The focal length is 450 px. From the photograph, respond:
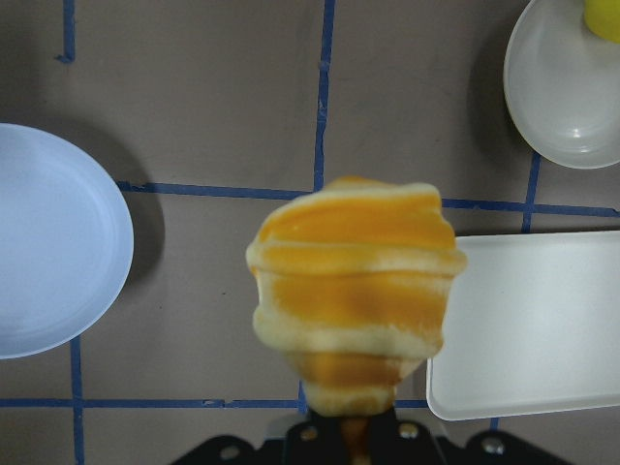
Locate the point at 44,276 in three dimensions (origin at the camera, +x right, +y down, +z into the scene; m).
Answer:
(-0.270, 0.044, 0.453)

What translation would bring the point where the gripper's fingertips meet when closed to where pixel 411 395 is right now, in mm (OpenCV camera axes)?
(105, 135, 372)

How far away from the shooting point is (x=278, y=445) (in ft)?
0.378

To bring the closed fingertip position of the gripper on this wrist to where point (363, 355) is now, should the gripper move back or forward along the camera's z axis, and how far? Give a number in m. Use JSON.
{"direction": "back", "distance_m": 0.042}

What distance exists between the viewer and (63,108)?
1.421 feet

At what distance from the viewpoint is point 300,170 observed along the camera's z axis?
47.0 centimetres

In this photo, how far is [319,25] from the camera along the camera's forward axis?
445 mm

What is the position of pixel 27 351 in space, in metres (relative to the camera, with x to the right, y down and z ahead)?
(-0.275, 0.115, 0.433)

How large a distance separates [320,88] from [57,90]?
253 millimetres

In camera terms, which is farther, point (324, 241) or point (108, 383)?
point (108, 383)

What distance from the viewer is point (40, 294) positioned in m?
0.453

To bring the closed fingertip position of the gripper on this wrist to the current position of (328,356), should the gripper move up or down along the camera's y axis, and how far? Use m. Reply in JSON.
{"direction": "up", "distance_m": 0.025}

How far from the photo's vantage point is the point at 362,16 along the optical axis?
0.448 meters

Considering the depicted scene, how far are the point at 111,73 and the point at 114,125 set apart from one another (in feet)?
0.161

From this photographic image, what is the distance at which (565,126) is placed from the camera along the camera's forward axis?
0.487 metres

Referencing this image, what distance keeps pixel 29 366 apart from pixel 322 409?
1.569 feet

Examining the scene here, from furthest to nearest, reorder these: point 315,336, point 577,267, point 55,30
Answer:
1. point 577,267
2. point 55,30
3. point 315,336

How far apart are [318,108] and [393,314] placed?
373 millimetres

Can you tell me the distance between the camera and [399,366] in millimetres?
121

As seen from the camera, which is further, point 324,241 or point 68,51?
point 68,51

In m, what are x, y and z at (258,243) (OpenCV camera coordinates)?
(-0.016, 0.003, 0.134)

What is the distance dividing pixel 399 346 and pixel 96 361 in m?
0.461

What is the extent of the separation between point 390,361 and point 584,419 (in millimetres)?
586

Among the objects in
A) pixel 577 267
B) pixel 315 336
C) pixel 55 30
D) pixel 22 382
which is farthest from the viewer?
pixel 577 267

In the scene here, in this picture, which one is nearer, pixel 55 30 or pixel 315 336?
pixel 315 336

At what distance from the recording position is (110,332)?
482 millimetres

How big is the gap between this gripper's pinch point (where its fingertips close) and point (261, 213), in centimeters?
32.9
